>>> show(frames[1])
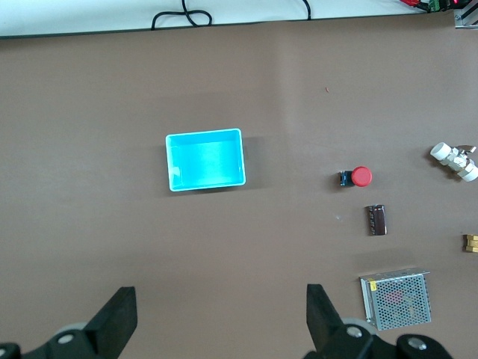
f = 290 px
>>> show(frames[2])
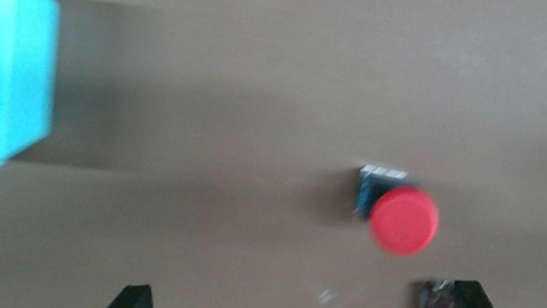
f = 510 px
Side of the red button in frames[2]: right.
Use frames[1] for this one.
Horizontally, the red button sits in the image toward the right.
